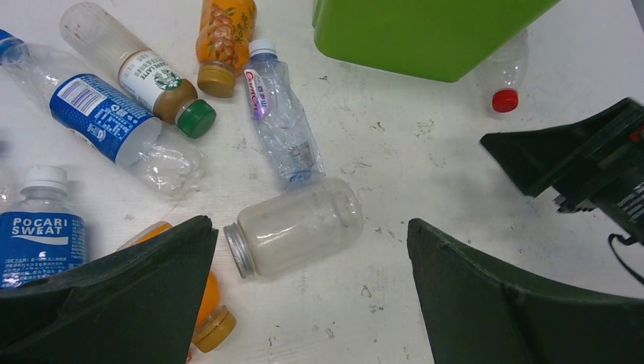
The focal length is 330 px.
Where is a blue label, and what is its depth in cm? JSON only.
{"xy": [90, 106], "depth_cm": 29.9}
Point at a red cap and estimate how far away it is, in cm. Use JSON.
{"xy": [506, 96], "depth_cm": 44.0}
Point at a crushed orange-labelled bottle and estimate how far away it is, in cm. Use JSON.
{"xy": [216, 324], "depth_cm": 28.8}
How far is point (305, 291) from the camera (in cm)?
35.3
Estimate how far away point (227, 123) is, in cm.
38.4
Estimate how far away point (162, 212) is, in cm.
34.1
